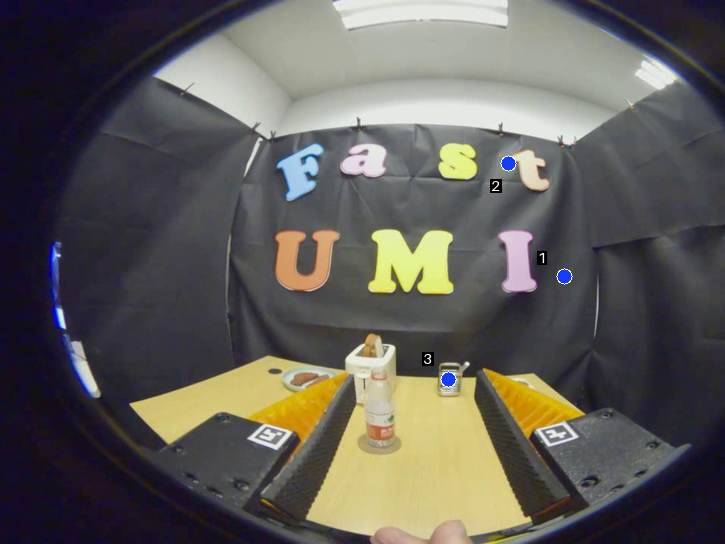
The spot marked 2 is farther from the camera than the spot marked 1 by 18.1 cm.
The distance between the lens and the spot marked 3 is 67.8 cm.
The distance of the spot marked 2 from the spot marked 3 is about 119.0 cm.
